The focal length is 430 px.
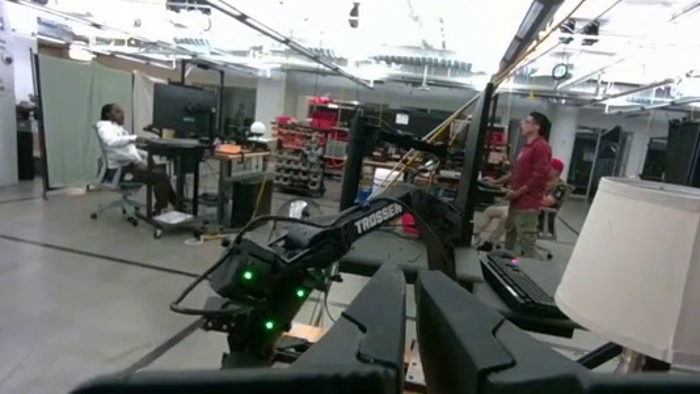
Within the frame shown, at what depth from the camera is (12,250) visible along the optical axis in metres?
3.04

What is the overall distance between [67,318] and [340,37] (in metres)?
3.56

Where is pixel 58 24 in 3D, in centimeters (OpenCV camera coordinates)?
(-316.5, -188.2, 483.9)

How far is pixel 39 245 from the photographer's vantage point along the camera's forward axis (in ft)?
10.39

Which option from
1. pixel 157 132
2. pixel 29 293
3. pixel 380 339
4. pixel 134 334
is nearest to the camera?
pixel 380 339

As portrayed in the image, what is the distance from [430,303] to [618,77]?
5.00m

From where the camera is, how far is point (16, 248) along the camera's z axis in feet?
10.13

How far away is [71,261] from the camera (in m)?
2.94

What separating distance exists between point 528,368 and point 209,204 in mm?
4317

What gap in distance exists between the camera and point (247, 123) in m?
4.92

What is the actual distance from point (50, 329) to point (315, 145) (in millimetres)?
3063

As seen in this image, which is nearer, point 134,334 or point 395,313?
point 395,313

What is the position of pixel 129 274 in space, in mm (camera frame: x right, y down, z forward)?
(-1436, 506, 2832)

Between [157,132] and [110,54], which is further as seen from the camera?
[110,54]

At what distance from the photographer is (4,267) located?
2792mm

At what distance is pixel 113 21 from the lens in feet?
15.76

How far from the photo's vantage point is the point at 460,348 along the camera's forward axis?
0.221ft

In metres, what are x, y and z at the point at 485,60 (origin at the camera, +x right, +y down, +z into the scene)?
(1.399, -1.401, 4.314)

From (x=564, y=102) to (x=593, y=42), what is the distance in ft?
2.05

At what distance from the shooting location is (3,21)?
451.1 centimetres

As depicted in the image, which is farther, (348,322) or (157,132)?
(157,132)

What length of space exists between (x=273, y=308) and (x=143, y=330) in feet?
6.72

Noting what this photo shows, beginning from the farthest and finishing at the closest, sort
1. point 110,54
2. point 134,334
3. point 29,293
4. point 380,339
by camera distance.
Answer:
point 110,54, point 29,293, point 134,334, point 380,339
